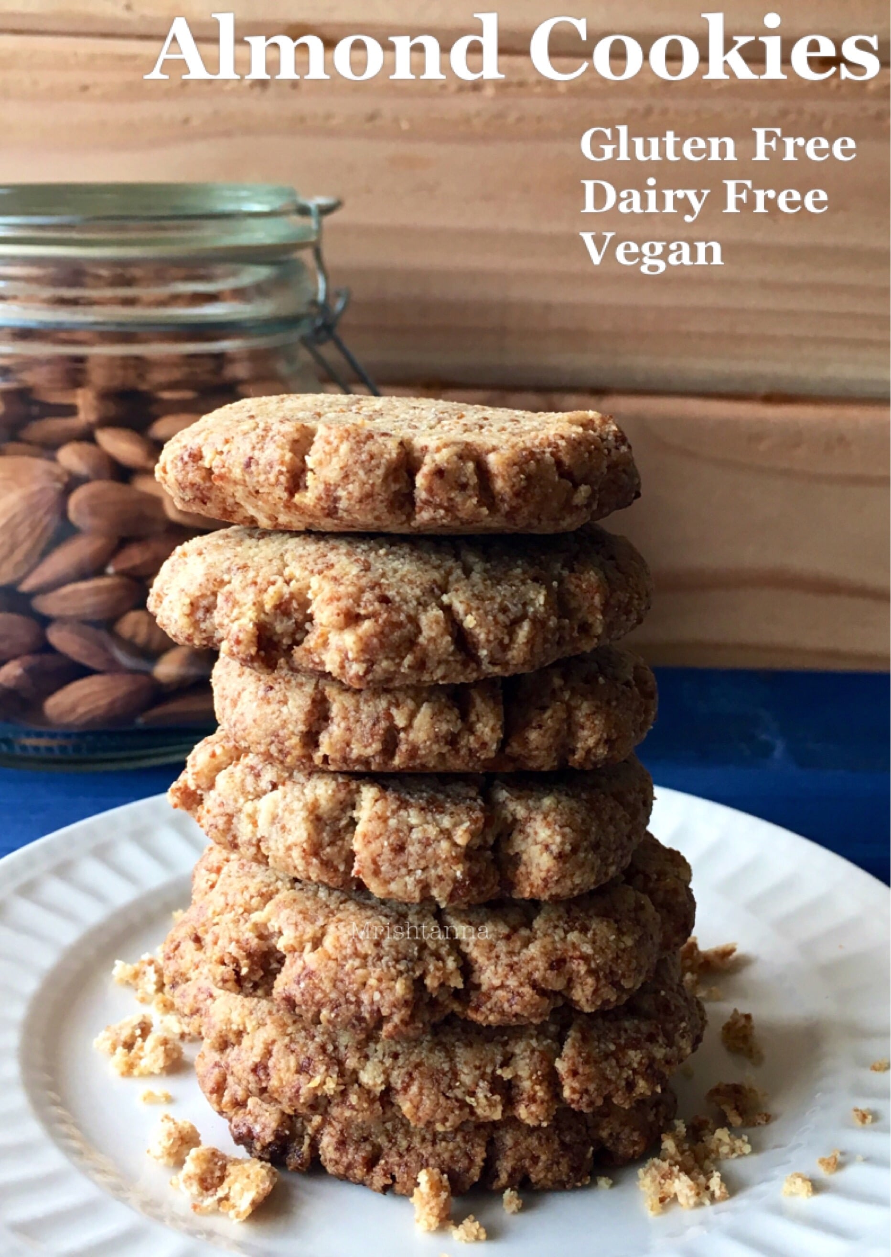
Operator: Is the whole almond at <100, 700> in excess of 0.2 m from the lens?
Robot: Yep.
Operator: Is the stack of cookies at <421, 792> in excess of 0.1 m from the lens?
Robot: Yep.
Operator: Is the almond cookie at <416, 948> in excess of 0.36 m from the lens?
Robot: Nope.
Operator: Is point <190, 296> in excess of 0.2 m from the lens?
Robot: Yep.
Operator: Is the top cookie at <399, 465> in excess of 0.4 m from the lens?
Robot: Nope.
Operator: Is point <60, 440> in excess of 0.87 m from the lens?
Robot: Nope.
